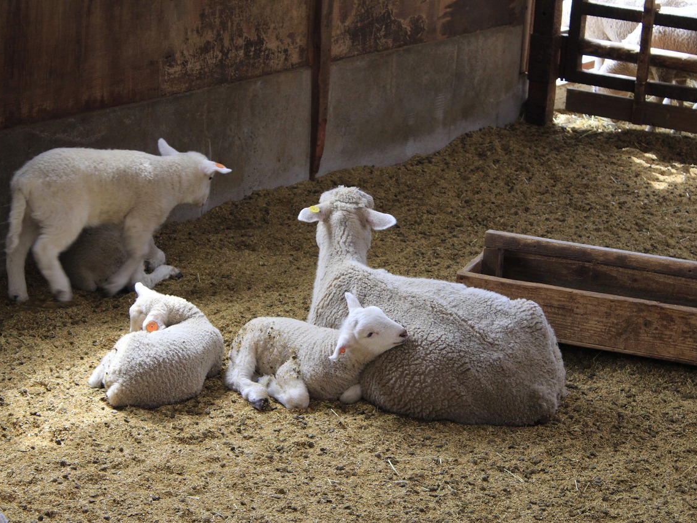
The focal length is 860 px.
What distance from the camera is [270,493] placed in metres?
3.56

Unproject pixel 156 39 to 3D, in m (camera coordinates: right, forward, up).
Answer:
(-1.39, 6.21, 1.61)

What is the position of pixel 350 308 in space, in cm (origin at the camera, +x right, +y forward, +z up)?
(1, 416, -23)

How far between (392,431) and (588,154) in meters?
5.79

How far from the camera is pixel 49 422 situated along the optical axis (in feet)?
13.2

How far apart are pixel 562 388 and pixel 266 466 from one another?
158 cm

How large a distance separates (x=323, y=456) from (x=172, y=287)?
2.27 metres

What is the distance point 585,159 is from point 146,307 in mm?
5667

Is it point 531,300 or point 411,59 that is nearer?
point 531,300

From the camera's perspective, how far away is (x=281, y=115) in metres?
7.31

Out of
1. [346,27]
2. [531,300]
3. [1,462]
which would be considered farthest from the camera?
[346,27]

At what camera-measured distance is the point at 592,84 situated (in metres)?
9.70

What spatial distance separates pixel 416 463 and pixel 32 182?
9.10ft

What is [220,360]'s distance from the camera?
458 centimetres

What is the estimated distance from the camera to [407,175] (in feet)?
26.7

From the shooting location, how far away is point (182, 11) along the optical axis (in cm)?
634

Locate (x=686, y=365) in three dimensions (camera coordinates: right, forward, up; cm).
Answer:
(190, 483, -58)

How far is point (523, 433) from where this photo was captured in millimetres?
4069

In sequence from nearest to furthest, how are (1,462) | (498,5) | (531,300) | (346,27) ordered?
(1,462)
(531,300)
(346,27)
(498,5)

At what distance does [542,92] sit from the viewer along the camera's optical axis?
980 cm

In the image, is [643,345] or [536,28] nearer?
[643,345]

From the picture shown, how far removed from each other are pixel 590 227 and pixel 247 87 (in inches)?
120

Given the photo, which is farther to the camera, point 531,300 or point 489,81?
point 489,81
